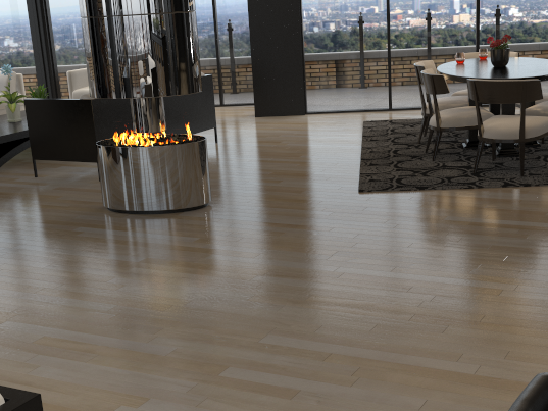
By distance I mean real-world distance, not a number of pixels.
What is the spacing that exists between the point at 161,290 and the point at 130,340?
752 mm

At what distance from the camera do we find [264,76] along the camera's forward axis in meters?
11.7

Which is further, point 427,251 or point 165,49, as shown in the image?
point 165,49

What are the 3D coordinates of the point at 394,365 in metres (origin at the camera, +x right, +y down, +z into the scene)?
(0.53, 0.71, 3.94)

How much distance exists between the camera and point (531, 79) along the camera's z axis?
768 cm

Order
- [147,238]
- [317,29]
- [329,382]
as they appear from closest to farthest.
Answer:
[329,382]
[147,238]
[317,29]

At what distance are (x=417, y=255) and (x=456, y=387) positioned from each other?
6.17 feet

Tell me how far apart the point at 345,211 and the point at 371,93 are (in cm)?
528

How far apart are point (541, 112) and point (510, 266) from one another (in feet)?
11.0

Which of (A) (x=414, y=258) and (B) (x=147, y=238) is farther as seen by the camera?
(B) (x=147, y=238)

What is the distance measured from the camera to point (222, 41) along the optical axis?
42.5 ft

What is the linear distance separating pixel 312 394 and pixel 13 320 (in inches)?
75.3

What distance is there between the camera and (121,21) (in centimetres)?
662

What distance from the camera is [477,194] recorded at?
697 cm

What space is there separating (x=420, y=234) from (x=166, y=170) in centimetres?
204

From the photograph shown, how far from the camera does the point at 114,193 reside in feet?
23.0

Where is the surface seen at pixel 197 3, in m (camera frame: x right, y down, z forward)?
(-1.07, -2.83, 12.87)

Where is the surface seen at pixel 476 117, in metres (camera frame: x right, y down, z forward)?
(1.80, -0.78, 8.07)

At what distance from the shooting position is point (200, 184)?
698cm

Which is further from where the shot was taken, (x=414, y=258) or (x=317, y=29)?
(x=317, y=29)

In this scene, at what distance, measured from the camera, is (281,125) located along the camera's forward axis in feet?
36.1

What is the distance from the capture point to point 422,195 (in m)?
7.04

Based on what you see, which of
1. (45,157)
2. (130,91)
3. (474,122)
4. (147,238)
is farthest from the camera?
(45,157)
